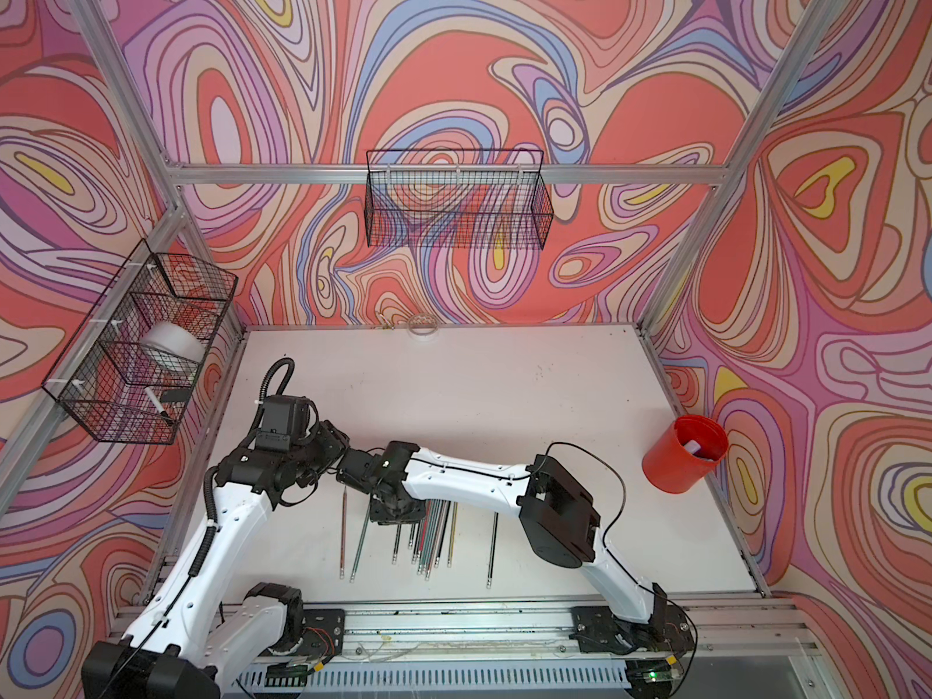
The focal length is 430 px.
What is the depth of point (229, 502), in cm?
50.0
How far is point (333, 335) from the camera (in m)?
1.233
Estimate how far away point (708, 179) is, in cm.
91.2
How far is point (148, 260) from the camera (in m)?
0.816
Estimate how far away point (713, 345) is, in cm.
98.3
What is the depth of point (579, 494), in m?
0.562
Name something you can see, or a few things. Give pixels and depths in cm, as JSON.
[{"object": "white tape roll", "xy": [175, 338], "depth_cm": 75.2}, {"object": "black pencil", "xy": [490, 573], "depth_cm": 81.4}, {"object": "red plastic cup", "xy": [692, 447], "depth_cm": 90.6}]
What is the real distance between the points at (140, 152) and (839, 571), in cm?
145.4
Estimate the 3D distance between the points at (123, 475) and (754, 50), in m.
1.391
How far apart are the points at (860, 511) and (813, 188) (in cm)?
53.1
